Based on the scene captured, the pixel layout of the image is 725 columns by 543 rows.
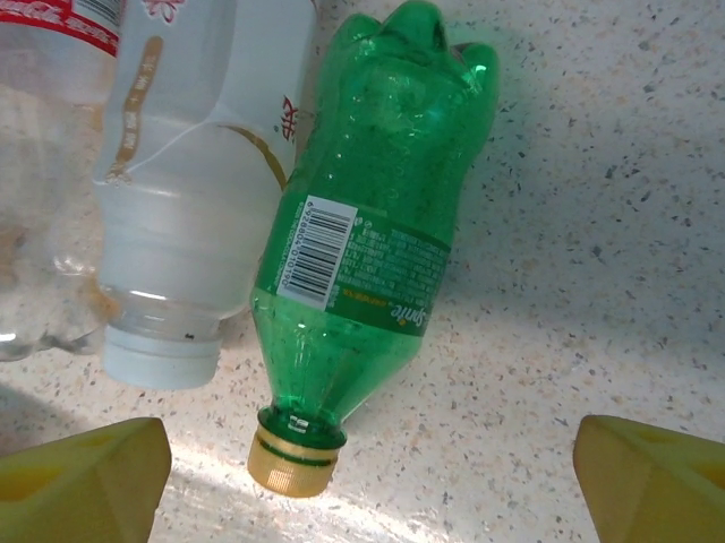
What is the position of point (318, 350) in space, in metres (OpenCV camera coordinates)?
(-0.014, 0.022, 0.133)

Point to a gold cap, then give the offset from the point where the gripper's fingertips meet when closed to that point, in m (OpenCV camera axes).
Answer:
(289,458), offset (-0.026, 0.025, 0.051)

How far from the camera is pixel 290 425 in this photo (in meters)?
0.145

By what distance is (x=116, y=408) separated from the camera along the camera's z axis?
0.661 ft

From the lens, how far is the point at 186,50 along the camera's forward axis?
13.6 centimetres

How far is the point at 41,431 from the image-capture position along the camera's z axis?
0.207m

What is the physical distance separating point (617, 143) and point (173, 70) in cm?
16.4

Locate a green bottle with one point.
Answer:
[374, 250]

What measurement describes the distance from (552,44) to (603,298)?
0.345 feet

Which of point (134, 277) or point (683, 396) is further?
point (683, 396)

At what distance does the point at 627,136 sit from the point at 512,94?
48mm

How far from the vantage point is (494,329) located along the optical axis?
17.8cm

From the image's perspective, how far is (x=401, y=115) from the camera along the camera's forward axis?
0.131 meters

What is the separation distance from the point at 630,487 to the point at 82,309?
0.212 meters

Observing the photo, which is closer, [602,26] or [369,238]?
[369,238]

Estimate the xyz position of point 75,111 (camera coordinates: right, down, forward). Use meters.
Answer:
(-0.139, -0.080, 0.212)

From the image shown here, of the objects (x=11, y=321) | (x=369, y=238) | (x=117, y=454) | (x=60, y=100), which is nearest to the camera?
(x=117, y=454)

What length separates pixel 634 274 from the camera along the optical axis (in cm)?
17.1

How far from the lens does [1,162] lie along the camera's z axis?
217mm
